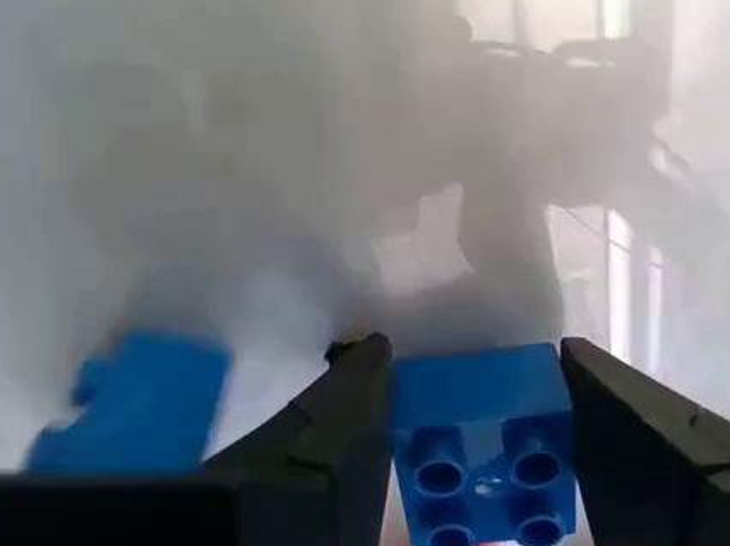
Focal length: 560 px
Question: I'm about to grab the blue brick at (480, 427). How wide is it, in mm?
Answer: 29 millimetres.

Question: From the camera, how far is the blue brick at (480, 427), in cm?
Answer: 8.8 centimetres.

